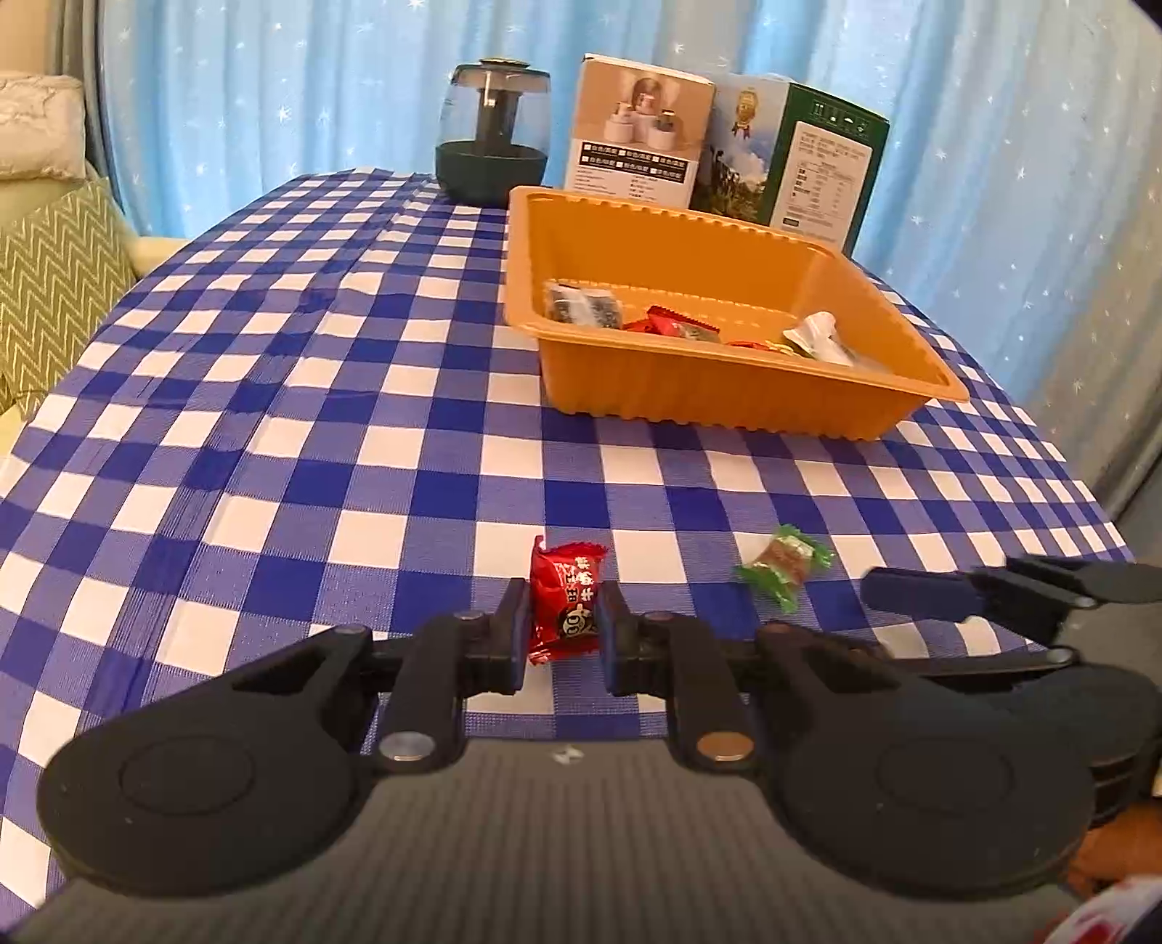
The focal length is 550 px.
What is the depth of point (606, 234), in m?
0.38
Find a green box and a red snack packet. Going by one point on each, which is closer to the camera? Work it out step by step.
Green box: at (792, 155), depth ≈ 41.4 cm
Red snack packet: at (563, 575), depth ≈ 15.3 cm
Depths: 15.3 < 41.4
Answer: red snack packet
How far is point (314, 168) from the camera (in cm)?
82.6
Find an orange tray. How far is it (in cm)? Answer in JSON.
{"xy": [748, 279], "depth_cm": 40.8}
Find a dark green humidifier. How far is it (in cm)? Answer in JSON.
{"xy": [494, 123], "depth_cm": 50.8}
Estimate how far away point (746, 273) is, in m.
0.41
